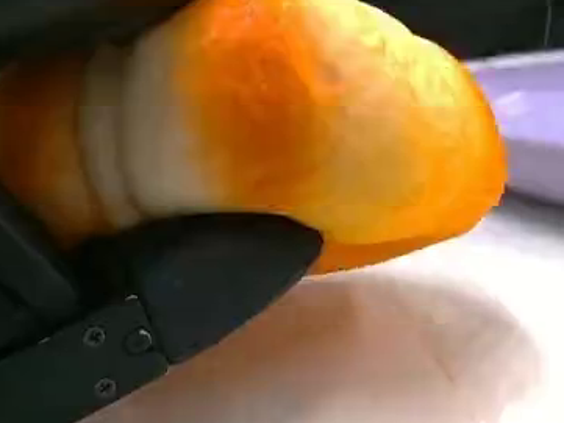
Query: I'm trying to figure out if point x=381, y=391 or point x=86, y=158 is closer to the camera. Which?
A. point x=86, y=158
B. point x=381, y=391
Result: A
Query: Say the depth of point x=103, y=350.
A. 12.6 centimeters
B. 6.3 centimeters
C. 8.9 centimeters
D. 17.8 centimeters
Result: C
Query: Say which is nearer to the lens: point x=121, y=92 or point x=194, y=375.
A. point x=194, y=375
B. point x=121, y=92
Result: B
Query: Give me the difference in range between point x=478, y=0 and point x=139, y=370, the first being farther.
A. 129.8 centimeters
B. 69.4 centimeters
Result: B
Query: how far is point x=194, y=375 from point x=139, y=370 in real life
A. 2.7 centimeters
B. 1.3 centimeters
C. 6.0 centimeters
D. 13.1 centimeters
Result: C
